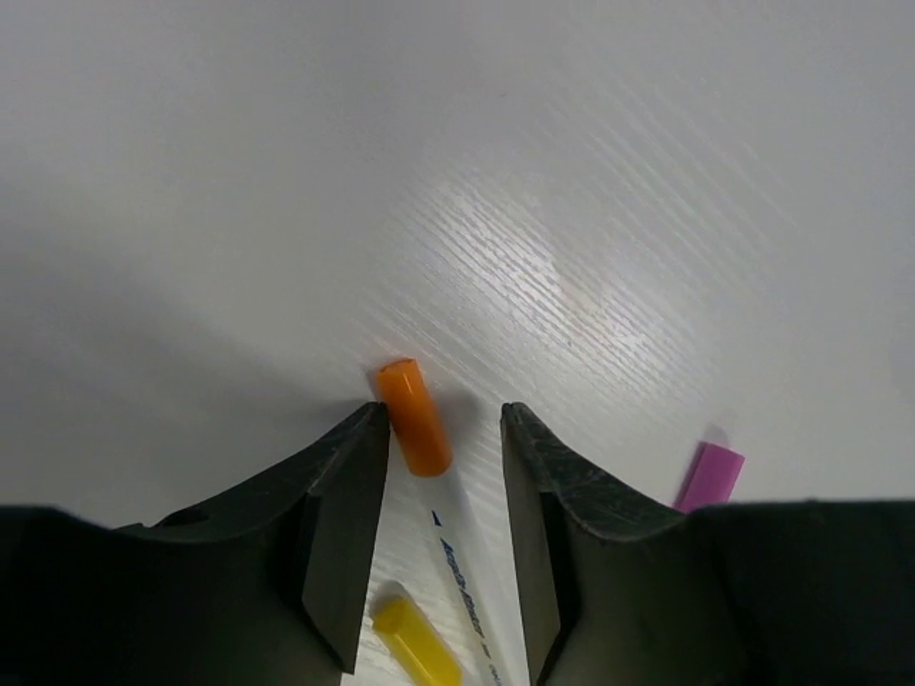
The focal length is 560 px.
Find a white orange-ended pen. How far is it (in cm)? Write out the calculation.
Location: (468, 570)
Edges: (433, 532), (474, 518)
Size in pixels = √((474 - 433)² + (532 - 518)²) = 43 px
True size ≈ 1.2 cm
Distance = focal length · true size / size in pixels = 560 · 1.2 / 43 = 15.6 cm
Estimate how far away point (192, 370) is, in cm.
13.7
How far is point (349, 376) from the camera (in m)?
0.148
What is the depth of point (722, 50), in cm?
17.1
